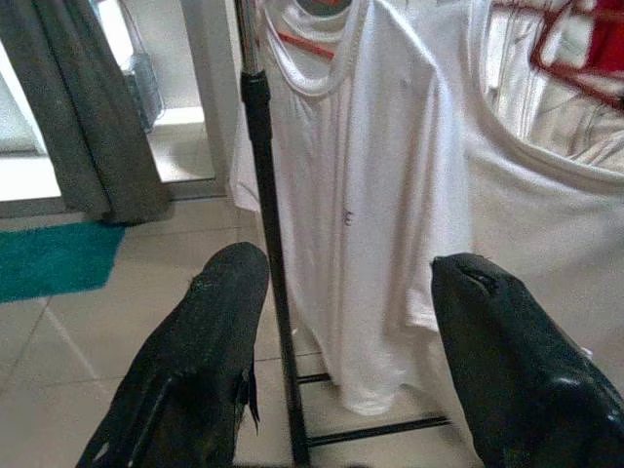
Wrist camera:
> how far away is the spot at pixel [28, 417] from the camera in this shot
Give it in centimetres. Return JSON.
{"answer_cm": 88}
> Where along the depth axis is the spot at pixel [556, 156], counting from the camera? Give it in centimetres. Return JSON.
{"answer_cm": 42}
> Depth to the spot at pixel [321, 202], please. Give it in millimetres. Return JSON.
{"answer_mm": 500}
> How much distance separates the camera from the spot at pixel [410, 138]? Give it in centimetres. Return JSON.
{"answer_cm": 37}
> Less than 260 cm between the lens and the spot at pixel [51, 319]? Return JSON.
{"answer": true}
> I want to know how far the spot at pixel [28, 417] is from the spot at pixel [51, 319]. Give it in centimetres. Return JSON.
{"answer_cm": 29}
